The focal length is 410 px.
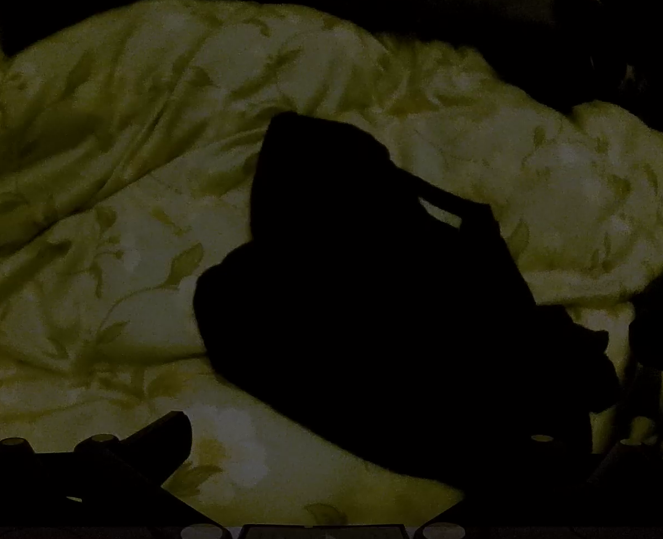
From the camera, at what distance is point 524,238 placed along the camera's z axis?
35.4cm

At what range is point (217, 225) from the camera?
333mm

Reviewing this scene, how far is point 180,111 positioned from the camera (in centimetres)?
33.8

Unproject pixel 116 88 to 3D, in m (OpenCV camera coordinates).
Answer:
(-0.190, -0.170, 0.312)

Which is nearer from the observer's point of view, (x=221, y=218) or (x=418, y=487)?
(x=418, y=487)

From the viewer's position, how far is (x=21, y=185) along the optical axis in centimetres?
29.7

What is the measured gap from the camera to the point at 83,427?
25.9cm

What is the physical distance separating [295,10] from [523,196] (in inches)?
11.98

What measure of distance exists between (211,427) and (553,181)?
36.7cm

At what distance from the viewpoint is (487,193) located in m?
0.365

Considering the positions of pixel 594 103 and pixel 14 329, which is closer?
pixel 14 329

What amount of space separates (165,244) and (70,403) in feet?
0.511

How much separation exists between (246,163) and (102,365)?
211 mm

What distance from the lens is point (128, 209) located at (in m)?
0.323

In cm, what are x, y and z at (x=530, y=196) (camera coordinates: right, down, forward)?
(18.9, -7.3, 35.7)

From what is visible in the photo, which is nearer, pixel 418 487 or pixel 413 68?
pixel 418 487

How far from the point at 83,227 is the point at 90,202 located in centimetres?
2.6

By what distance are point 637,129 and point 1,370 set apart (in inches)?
29.20

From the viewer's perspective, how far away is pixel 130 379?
28.1 cm

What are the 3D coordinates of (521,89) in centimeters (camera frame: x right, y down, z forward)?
(21.3, -20.8, 40.0)

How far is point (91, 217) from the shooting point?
12.49 inches
